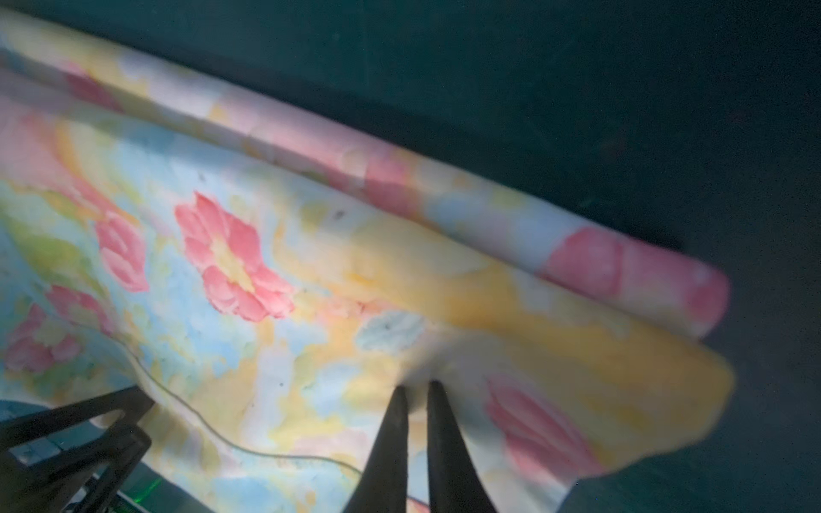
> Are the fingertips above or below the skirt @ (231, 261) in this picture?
below
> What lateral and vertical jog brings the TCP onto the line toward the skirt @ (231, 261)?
2.6 in to the left, 1.6 in up
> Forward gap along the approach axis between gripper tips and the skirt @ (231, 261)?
0.9 in
